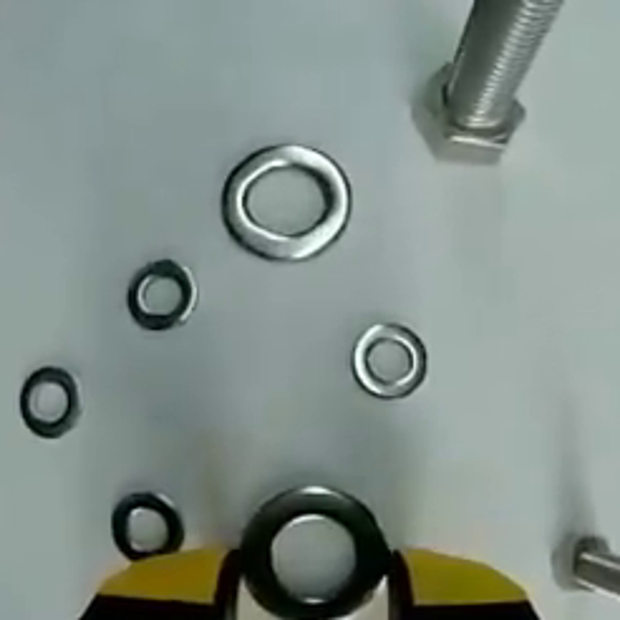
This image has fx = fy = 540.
To grasp the washer at <263, 243>, what opening width is needed, in cm? No need to be exact. Just the number.
3
Compute the depth of the large bolt at <470, 112> in camera coordinates. Use cm. No need to be exact. Just the number.
13
